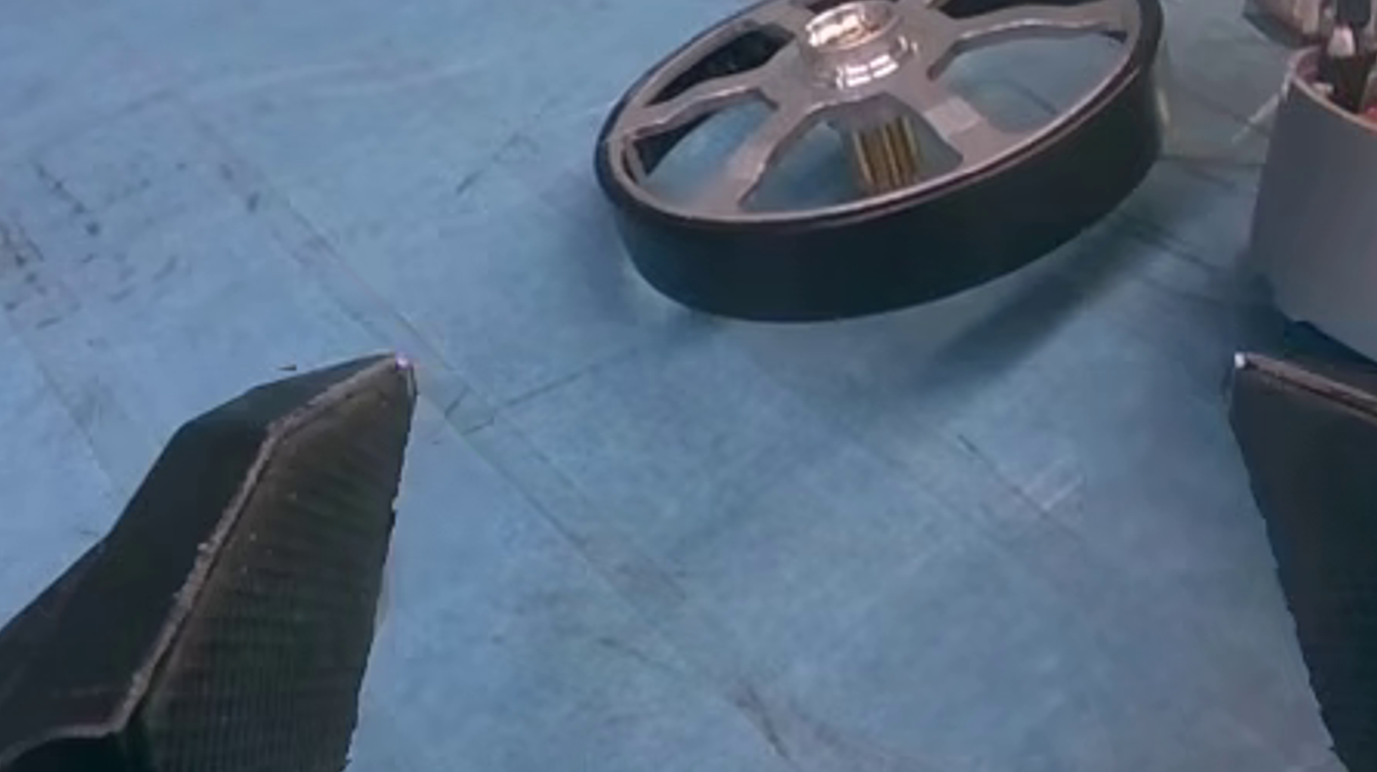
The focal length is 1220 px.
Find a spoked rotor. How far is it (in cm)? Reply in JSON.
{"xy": [955, 196], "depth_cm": 14.9}
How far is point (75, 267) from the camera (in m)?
0.208
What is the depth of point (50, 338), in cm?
19.4
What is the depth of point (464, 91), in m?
0.235
